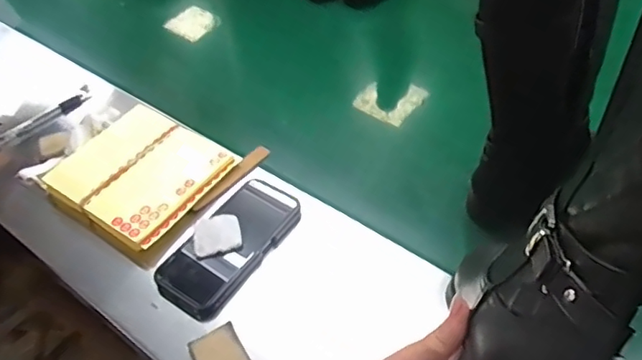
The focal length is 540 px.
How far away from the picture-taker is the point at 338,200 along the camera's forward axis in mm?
1431

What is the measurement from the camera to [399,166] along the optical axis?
1.409 m

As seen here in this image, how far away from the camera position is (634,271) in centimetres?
23.8

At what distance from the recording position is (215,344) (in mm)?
511

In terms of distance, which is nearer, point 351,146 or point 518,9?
point 518,9

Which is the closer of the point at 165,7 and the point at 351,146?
the point at 351,146

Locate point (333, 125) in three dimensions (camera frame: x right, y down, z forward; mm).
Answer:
(31, -136, 1349)

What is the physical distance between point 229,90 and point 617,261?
148.5 cm

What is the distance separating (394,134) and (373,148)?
65mm

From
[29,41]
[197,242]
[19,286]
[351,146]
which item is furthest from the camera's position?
[29,41]

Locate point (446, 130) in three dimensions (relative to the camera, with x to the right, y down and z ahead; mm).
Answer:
(316, -124, 1374)

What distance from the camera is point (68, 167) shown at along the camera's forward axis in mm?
667

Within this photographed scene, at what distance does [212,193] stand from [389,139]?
0.802 m

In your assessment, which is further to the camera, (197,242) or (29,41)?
(29,41)

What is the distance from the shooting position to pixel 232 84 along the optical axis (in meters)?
1.623

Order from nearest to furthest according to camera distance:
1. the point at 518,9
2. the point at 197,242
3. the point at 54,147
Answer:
the point at 518,9 → the point at 197,242 → the point at 54,147

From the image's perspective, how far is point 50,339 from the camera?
3.883ft

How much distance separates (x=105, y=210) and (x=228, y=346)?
0.223m

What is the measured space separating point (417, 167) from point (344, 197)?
0.206 metres

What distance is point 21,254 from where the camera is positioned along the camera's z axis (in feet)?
2.845

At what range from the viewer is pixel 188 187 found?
2.055 ft

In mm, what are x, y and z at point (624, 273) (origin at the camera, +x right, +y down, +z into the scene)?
(134, 41, 240)

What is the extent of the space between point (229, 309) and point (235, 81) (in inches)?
39.32
